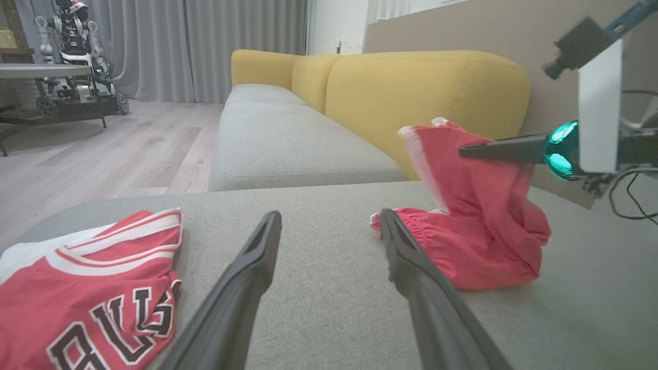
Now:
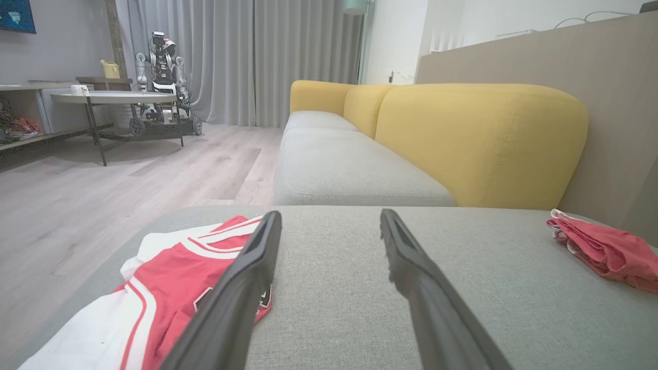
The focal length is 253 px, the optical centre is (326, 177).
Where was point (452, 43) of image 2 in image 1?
[398, 10]
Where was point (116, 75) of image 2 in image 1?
[11, 44]
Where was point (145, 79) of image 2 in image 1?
[50, 48]
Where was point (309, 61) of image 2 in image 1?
[251, 28]
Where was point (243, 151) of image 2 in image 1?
[179, 130]
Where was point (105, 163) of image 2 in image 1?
[5, 153]
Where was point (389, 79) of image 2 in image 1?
[337, 49]
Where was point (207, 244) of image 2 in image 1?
[83, 257]
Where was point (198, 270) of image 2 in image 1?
[65, 295]
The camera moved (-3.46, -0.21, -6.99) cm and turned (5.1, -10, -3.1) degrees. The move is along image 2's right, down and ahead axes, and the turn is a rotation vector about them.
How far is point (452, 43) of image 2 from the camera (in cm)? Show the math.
In image 1: (398, 10)
Lens distortion: small
With the camera's turn undone = (398, 10) rotated by (-5.1, 10, 3.1) degrees = (452, 36)
Shift in y = 36 − 43 = -7 px, too small to triangulate
Estimated depth ≈ 169.6 cm
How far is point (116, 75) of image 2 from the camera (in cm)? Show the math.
In image 1: (11, 44)
Lens distortion: too large to triangulate
Estimated depth ≈ 235.2 cm
